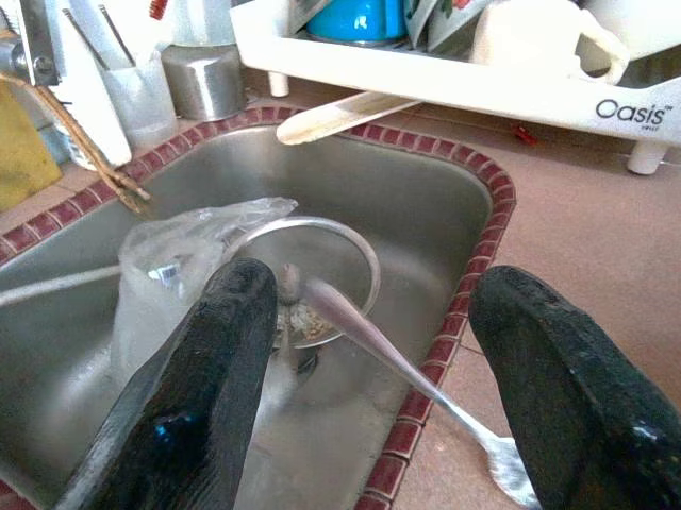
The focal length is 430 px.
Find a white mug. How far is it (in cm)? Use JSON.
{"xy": [530, 36], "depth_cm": 35.4}
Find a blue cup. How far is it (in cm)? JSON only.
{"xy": [353, 21], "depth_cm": 49.2}
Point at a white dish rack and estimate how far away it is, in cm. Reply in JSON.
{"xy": [644, 116], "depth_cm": 32.5}
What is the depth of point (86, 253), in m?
0.373
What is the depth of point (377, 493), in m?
0.186
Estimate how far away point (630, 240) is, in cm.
30.6
